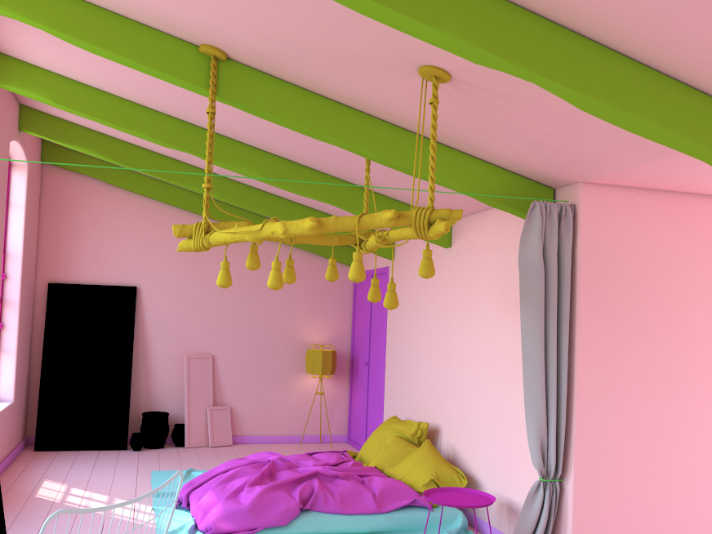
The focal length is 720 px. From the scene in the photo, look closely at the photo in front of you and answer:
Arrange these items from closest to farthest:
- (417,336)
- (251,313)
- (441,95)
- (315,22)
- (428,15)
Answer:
1. (428,15)
2. (315,22)
3. (441,95)
4. (417,336)
5. (251,313)

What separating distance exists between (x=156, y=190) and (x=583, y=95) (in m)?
7.83

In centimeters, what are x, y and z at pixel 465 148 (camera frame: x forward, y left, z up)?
(532, -80, 87)

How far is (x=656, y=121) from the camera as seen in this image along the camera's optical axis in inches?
137

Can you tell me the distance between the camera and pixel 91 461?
8781 millimetres

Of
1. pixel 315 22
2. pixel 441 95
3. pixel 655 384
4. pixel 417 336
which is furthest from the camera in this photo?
pixel 417 336

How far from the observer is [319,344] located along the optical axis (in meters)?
10.6

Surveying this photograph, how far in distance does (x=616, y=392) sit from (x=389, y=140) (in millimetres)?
2481

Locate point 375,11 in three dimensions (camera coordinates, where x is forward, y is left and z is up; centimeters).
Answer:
(319, -8, 111)

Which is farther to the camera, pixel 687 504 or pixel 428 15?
pixel 687 504

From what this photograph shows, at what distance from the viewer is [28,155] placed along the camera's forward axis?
29.0ft

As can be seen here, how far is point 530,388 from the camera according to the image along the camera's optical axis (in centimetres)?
524

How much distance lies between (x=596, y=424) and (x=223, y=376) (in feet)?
20.9

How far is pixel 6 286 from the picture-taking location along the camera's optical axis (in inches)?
345

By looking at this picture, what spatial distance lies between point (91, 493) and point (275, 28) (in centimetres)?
522

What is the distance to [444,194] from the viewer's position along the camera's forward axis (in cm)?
668

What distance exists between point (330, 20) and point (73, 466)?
21.7ft

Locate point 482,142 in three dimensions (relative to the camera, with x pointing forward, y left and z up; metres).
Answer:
(5.11, -0.89, 0.87)

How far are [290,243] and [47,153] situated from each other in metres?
6.18

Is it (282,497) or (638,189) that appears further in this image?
(282,497)

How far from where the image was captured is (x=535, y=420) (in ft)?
17.1

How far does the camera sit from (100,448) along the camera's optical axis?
31.1 feet

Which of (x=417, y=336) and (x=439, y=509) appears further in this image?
(x=417, y=336)
